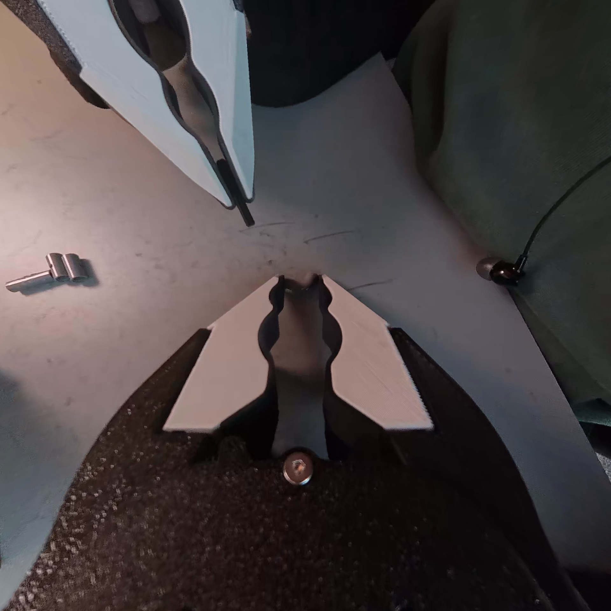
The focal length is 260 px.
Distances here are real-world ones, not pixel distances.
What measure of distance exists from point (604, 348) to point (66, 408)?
0.266 metres

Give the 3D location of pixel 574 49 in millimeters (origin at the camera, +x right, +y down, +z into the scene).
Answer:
(100, -95, 96)

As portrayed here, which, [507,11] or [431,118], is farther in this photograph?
[431,118]

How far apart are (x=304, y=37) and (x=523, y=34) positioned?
4.98 inches

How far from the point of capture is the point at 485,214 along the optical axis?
0.135m

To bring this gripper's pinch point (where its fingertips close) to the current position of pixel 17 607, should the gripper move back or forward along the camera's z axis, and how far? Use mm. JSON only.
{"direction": "back", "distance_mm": 114}

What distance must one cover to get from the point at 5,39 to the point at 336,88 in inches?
9.78

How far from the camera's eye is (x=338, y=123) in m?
0.179

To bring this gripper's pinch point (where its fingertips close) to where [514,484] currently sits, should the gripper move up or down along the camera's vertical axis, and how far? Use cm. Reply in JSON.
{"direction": "down", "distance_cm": 5.2}

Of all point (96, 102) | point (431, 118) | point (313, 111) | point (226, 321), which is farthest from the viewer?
point (313, 111)

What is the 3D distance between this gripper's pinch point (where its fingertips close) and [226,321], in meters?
0.065

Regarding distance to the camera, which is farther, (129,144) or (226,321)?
(129,144)

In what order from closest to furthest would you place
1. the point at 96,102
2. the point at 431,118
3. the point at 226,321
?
1. the point at 226,321
2. the point at 96,102
3. the point at 431,118

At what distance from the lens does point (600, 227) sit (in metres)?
0.102

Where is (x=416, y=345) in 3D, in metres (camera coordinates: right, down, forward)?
(0.039, 0.014, 0.089)

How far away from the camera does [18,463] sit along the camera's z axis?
13.2 centimetres

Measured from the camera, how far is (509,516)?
0.049 m

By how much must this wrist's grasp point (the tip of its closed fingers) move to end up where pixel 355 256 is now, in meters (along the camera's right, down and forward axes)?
(0.031, -0.016, 0.007)

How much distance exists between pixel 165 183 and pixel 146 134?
0.237ft

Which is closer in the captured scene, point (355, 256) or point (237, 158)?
point (237, 158)

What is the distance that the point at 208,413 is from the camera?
66 millimetres

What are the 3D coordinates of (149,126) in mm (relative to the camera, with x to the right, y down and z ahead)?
(-61, -70, 100)

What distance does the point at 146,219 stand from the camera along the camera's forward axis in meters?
0.163

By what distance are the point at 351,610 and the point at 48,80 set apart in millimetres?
316

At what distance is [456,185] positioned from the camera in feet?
0.468

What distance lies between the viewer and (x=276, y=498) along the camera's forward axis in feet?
0.156

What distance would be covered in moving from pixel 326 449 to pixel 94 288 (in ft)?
0.532
